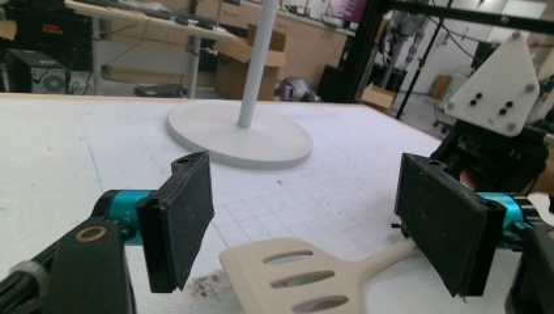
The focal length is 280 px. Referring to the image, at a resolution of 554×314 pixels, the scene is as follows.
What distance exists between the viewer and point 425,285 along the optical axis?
0.234 m

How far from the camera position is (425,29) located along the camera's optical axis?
3.432 metres

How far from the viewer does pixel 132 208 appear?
0.074 m

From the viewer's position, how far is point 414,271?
0.808 feet

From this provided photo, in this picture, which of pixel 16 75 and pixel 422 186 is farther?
pixel 16 75

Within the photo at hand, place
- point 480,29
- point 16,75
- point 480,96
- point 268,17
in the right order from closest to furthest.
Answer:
point 480,96, point 268,17, point 16,75, point 480,29

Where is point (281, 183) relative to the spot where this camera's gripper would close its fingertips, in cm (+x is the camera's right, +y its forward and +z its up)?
(-0.5, 20.8, -2.3)

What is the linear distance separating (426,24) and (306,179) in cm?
376.3

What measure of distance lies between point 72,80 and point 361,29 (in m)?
1.893

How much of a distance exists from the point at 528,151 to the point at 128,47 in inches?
80.04

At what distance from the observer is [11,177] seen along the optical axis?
0.228 meters

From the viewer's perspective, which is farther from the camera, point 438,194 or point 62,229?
point 62,229

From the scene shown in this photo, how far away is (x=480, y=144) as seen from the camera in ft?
0.799

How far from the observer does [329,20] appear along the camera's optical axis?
11.377 feet

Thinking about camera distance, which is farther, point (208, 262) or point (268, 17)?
point (268, 17)

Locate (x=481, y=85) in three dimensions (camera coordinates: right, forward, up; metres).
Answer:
(0.161, 0.222, 0.056)

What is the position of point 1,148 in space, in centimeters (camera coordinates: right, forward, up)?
(-25.0, 25.6, 0.8)

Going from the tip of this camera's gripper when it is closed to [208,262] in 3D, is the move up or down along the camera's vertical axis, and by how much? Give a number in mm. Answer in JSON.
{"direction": "down", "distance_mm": 68}

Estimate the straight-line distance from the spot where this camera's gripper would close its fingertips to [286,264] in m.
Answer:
0.127

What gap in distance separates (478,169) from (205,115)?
335mm

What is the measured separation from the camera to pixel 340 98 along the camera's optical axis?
1.628m

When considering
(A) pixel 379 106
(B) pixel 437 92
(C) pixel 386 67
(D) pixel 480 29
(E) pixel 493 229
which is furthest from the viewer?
(B) pixel 437 92

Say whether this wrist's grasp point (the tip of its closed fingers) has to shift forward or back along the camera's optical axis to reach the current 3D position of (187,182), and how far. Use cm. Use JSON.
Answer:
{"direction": "back", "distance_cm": 3.3}

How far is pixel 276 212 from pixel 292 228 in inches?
0.93

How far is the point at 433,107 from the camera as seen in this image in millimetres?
4558

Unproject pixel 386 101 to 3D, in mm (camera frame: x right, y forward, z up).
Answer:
(1052, 2735, 537)

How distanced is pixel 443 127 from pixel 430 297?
149.82 inches
